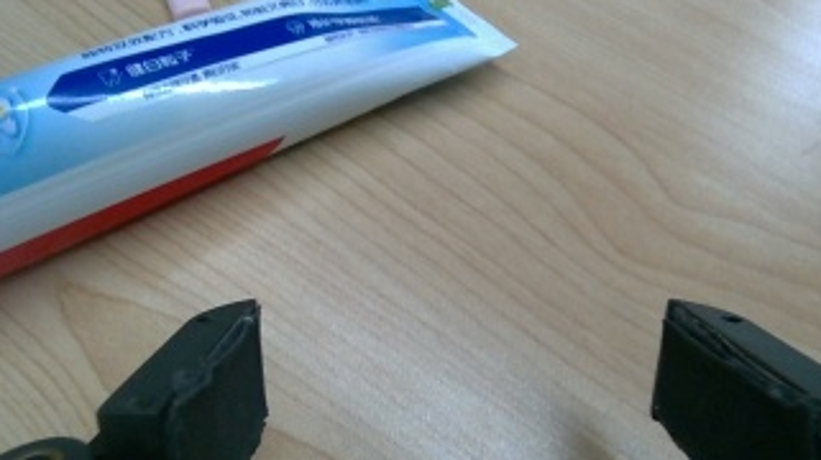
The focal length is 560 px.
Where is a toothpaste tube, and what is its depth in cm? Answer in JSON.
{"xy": [19, 167], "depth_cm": 11.6}
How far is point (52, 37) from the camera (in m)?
0.178
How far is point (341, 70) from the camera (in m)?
0.146
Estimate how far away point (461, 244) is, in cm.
14.4
